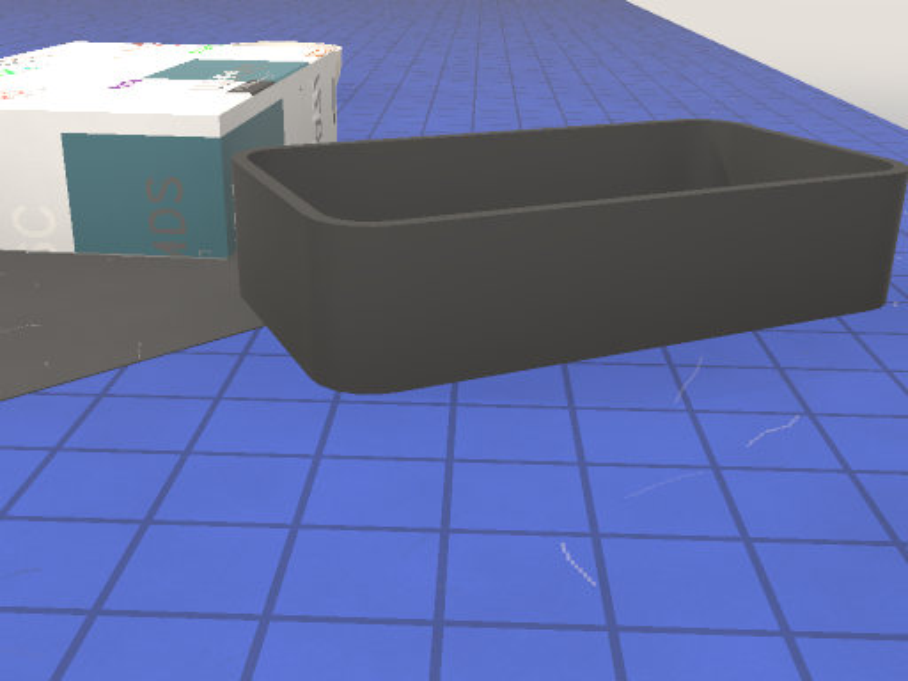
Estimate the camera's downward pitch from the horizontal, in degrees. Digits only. 21
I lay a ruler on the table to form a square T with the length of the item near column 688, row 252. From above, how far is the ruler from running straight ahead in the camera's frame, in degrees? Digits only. 25
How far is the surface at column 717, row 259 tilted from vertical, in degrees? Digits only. 0
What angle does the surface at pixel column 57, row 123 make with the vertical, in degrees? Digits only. 0
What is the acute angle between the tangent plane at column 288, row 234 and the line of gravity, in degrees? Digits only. 0
